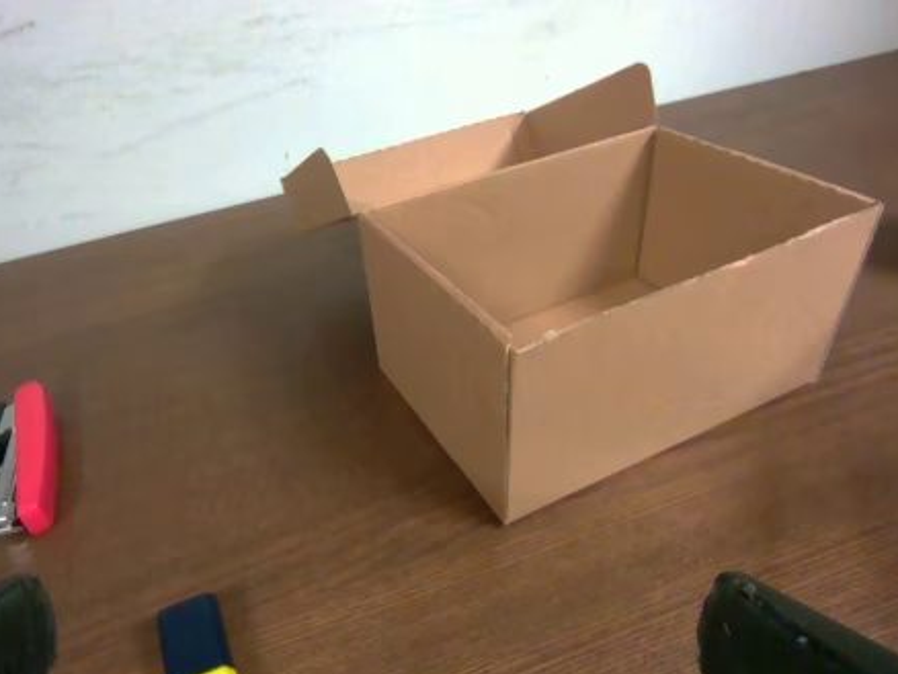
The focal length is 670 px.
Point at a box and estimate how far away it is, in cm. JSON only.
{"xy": [611, 267], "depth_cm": 42.7}
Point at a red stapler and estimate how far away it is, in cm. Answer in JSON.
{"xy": [9, 504], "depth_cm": 32.0}
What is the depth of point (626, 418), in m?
0.29
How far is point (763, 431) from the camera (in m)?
0.33
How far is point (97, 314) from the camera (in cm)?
48.3
